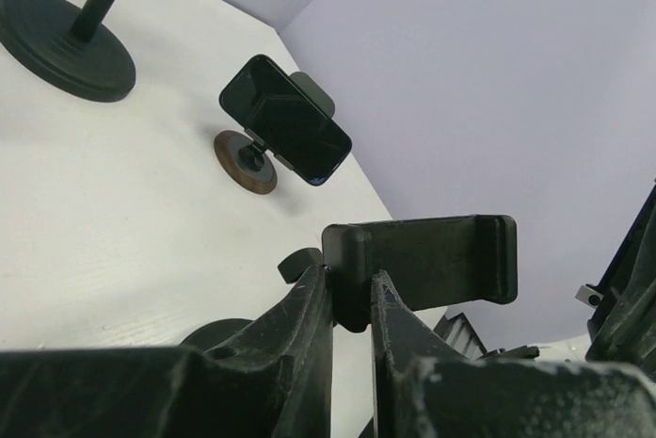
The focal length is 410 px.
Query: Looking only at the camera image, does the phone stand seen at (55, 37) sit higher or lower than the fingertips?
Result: higher
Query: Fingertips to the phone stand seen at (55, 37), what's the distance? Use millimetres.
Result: 381 millimeters
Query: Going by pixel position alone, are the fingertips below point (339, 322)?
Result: no
